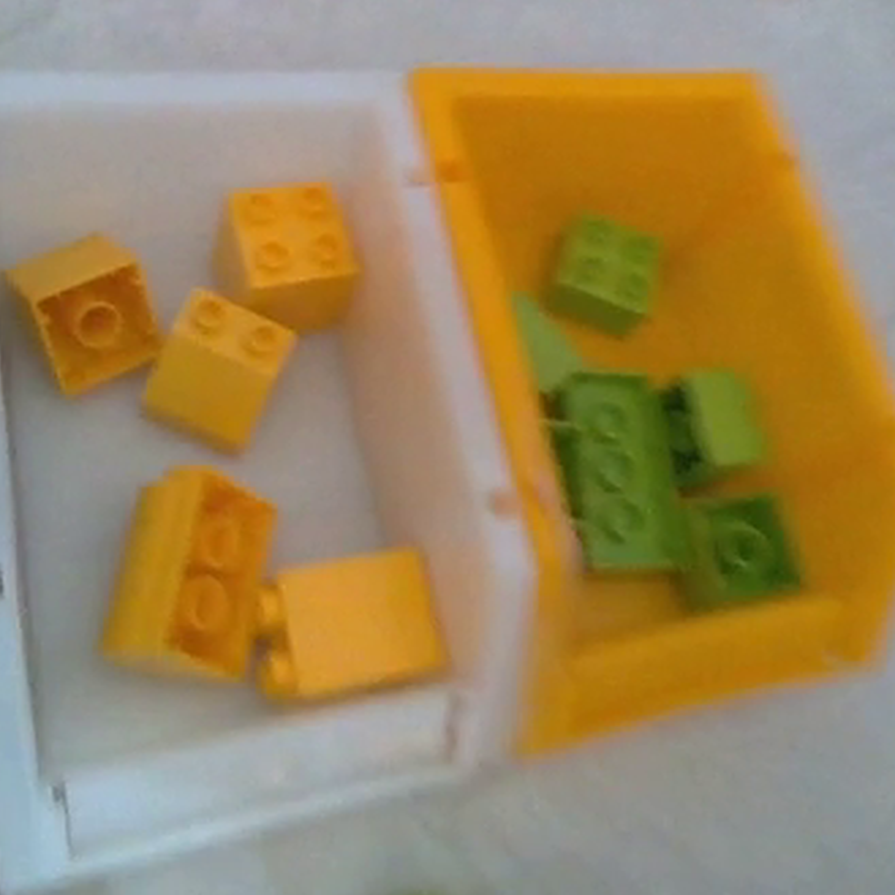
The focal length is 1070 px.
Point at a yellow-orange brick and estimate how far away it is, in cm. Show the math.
Pixel: (224, 355)
Opposite edges: (187, 431), (245, 311)
Apparent size = √((245 - 187)² + (431 - 311)²) = 133 px
Actual size ≈ 3.8 cm
Depth = focal length × actual size / apparent size = 1070 × 3.8 / 133 = 30.6 cm
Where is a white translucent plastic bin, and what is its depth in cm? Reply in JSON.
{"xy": [115, 768], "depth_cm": 22.9}
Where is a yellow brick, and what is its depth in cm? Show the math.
Pixel: (183, 613)
Opposite edges: (170, 672), (211, 469)
Apparent size = √((211 - 170)² + (672 - 469)²) = 207 px
Actual size ≈ 5.0 cm
Depth = focal length × actual size / apparent size = 1070 × 5.0 / 207 = 25.8 cm
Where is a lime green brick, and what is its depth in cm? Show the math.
Pixel: (605, 259)
Opposite edges: (557, 259), (655, 292)
Apparent size = √((655 - 557)² + (292 - 259)²) = 103 px
Actual size ≈ 3.4 cm
Depth = focal length × actual size / apparent size = 1070 × 3.4 / 103 = 35.3 cm
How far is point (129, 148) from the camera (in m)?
0.280
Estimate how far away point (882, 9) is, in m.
0.497
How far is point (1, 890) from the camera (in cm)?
22.6
